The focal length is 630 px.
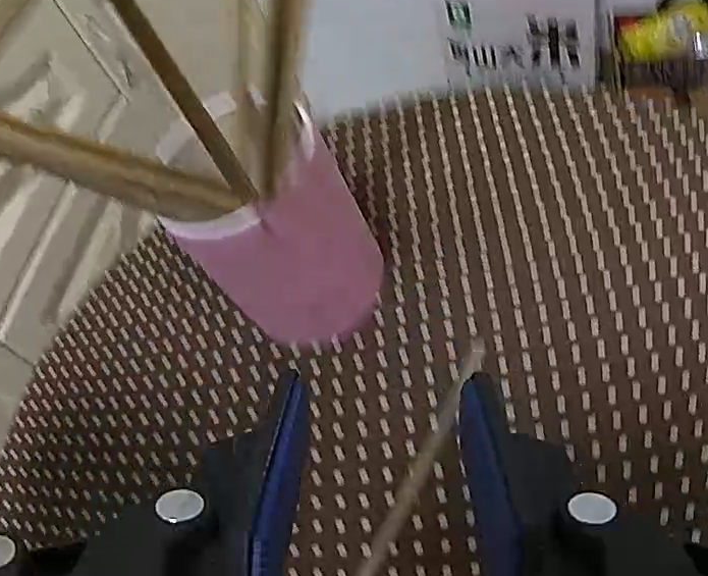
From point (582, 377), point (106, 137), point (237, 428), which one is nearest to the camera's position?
point (582, 377)

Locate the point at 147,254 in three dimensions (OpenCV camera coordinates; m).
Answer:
(-0.138, -0.021, 0.403)

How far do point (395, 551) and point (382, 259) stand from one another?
151 mm

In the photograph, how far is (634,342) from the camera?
26.9 cm

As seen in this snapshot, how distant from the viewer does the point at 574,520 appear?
7.7cm

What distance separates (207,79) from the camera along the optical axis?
1026 mm

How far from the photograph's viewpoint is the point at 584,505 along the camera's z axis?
3.13 inches

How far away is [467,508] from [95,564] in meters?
0.214

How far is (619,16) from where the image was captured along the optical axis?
0.949 m

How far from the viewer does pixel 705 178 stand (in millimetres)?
294

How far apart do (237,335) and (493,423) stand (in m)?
0.256

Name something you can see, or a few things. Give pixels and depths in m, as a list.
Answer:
- loose chopstick (372, 562): 0.258 m
- cup (296, 257): 0.267 m

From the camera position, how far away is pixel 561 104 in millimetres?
353

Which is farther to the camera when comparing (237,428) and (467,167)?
(467,167)

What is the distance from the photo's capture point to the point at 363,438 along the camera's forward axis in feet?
0.957

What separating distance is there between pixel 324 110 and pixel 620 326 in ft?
3.954

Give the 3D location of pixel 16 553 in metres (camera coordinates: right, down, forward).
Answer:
(-0.046, 0.037, 0.071)

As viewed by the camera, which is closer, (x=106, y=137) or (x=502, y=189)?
(x=502, y=189)
